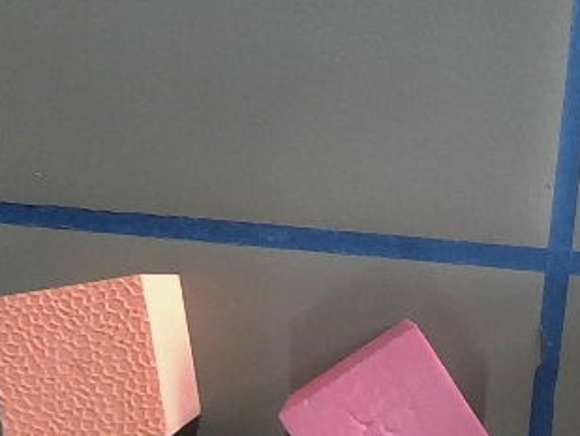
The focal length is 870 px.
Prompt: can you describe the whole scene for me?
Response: two blocks sit on a plain grey surface, both partly cut off by the bottom of the photo. the one on the left is orange with a bumpy texture, and the other is pink and turned at an angle. strips of blue tape run across the surface and down the right side, crossing near the right edge.

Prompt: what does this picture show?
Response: it shows an orange textured block and a pink block on a grey surface marked with blue tape.

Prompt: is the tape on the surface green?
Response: no, the tape is blue.

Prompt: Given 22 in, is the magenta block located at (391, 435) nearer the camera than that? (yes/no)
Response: Yes

